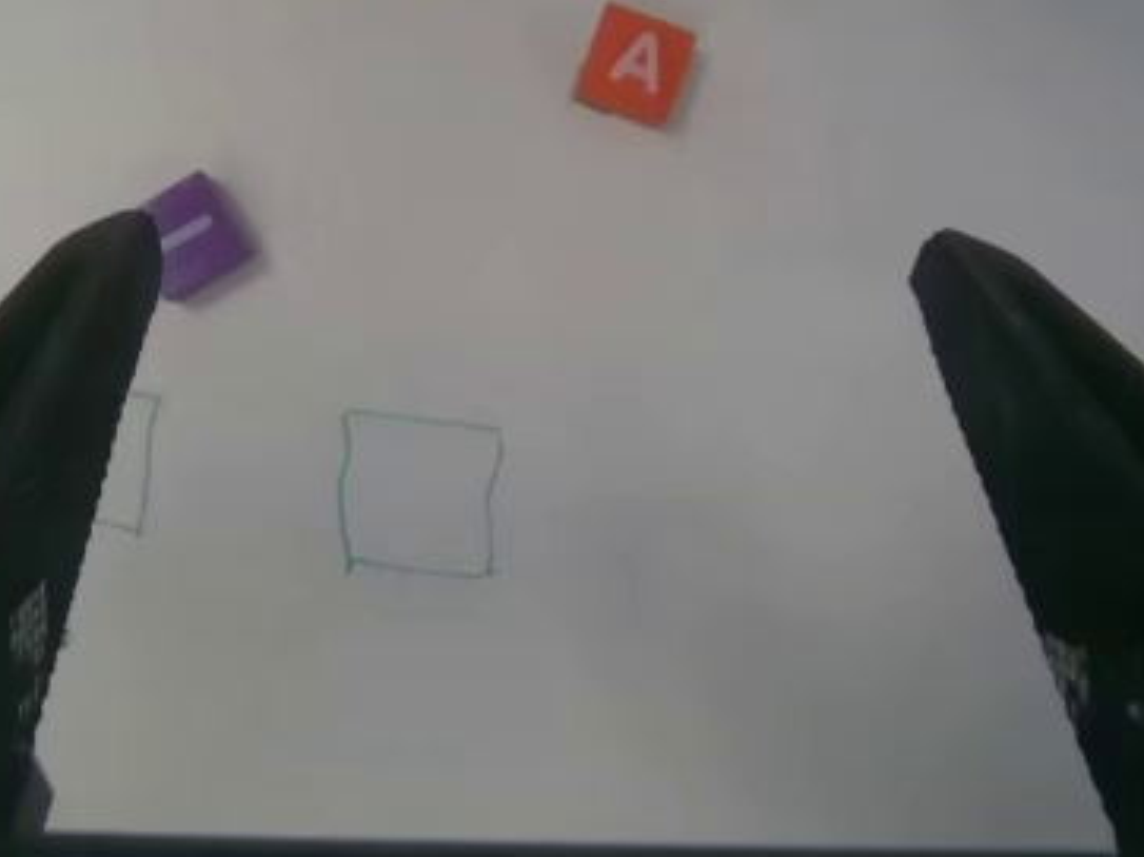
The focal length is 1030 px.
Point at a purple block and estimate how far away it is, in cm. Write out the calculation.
Location: (206, 251)
Edges: (164, 193), (211, 279)
Apparent size = √((211 − 164)² + (279 − 193)²) = 98 px
True size ≈ 3.0 cm
Depth = focal length × true size ÷ apparent size = 1030 × 3.0 ÷ 98 = 31.5 cm
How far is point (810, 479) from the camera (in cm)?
32.9
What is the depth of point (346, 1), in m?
0.33
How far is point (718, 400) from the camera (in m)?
0.33
